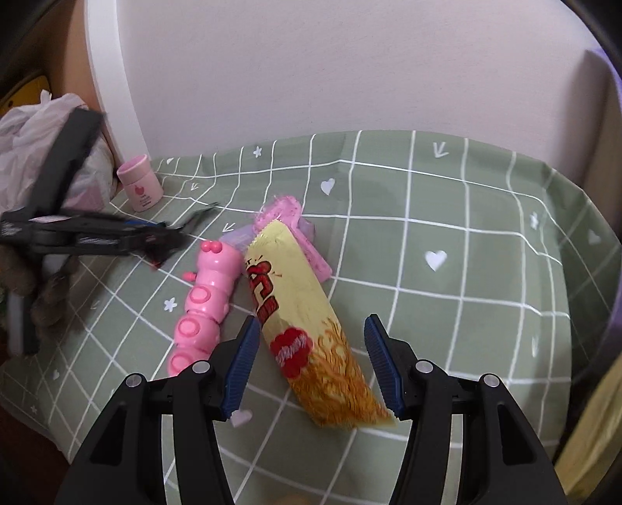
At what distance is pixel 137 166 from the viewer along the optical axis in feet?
0.73

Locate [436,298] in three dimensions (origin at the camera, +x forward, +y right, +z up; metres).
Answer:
(0.141, 0.082, -0.025)

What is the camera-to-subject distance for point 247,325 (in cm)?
10.4

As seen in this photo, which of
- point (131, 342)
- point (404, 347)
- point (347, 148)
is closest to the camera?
point (404, 347)

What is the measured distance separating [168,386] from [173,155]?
14.64 inches

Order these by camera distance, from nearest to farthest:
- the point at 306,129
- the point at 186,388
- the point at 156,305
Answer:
the point at 186,388 → the point at 156,305 → the point at 306,129

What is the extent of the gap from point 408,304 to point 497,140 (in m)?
0.17

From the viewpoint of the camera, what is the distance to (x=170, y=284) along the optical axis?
0.18 metres

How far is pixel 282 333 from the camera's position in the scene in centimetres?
12.4

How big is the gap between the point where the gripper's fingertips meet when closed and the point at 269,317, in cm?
2.5

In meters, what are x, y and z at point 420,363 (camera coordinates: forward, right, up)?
(0.075, 0.040, -0.037)

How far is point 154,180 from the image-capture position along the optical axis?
25.5cm

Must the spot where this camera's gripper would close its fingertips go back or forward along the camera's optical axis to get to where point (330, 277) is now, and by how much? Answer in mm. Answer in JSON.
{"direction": "forward", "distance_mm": 49}

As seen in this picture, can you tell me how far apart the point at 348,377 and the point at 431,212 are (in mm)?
124

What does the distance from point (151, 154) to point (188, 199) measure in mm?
200

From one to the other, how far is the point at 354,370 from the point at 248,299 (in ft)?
0.31

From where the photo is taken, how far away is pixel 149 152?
1.085 ft

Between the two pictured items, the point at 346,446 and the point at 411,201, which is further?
the point at 411,201

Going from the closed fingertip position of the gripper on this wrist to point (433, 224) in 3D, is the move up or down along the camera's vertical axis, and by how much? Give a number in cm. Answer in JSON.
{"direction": "up", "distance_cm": 6.2}

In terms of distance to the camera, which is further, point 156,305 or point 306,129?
point 306,129

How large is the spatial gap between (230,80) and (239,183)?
12.7cm

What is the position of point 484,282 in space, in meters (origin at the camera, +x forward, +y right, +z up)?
(0.128, 0.114, -0.014)

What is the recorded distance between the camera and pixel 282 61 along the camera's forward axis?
0.568 feet

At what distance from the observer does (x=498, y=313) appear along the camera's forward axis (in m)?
0.12

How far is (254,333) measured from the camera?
105 mm

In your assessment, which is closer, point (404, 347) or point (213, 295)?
point (404, 347)

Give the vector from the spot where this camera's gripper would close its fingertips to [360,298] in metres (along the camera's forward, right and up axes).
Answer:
(0.035, 0.033, 0.010)
